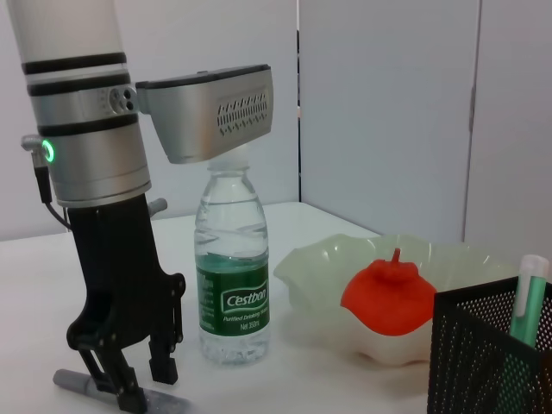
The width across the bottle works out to 6 cm.
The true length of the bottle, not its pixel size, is 16 cm.
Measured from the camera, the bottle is 40 cm away.
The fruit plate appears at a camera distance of 54 cm.
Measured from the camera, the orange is 43 cm away.
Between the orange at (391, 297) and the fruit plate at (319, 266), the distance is 12 cm.
